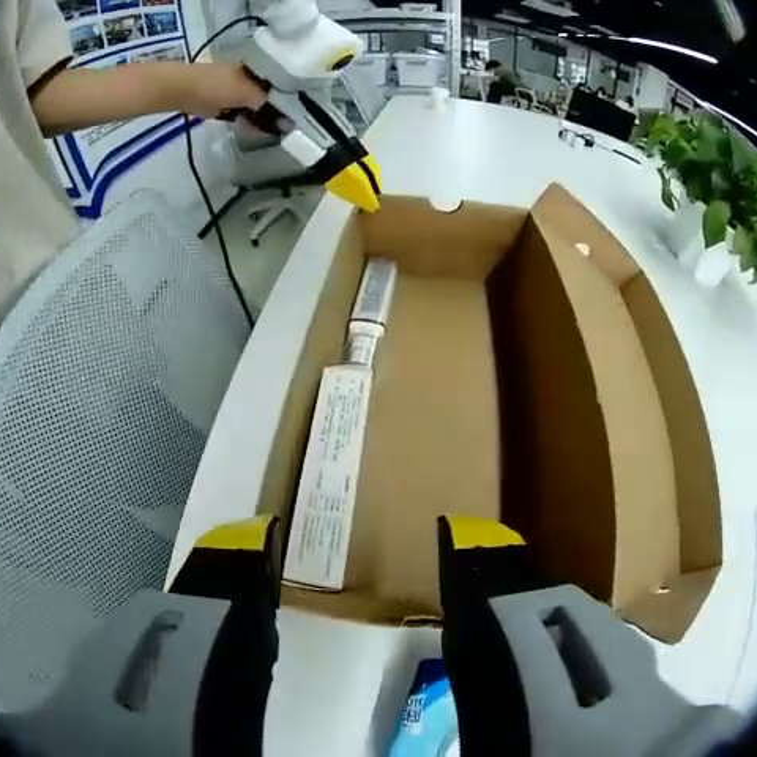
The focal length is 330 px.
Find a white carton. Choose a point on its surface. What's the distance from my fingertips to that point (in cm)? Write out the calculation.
Where the fingertips would meet: pixel (385, 508), depth ≈ 12.8 cm
White carton: pixel (327, 492), depth ≈ 14.7 cm
Forward = object depth − fingertip depth = 14.7 − 12.8 = 1.9 cm
Right of the fingertips ≈ -2.6 cm
Down from the fingertips ≈ 0.0 cm
Straight-line distance = √(forward² + right² + down²) = √(1.9² + (-2.6)² + 0.0²) = 3.2 cm
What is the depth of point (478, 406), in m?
0.23
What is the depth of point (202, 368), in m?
0.27
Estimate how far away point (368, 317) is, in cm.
25.0
